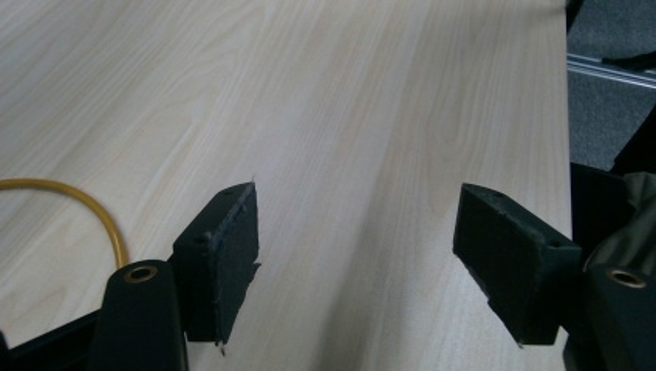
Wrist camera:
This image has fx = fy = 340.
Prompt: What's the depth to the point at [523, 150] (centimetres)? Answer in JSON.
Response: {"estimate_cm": 20.4}

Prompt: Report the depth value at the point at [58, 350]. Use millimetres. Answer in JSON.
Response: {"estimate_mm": 62}

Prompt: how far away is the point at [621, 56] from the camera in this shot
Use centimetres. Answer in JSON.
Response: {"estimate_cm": 121.2}

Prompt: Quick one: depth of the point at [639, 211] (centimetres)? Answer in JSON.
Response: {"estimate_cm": 28.9}

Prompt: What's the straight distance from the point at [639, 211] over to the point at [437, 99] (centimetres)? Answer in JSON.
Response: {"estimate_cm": 22.2}

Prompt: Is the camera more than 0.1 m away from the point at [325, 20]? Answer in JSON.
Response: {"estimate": true}

